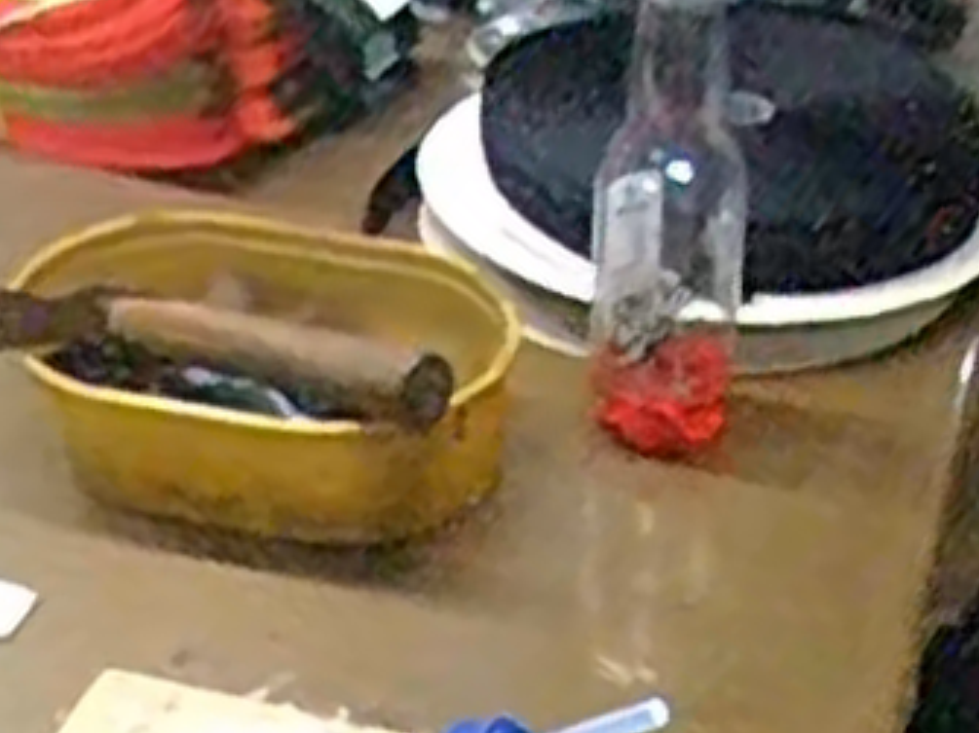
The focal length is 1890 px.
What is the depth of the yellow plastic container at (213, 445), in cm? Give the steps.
Endpoints: (0, 321), (510, 408)
True size ≈ 20.1 cm
Apparent size = √((510 − 0)² + (408 − 321)²) = 517 px
Distance from the camera = focal length × true size / apparent size = 1890 × 20.1 / 517 = 73.5 cm
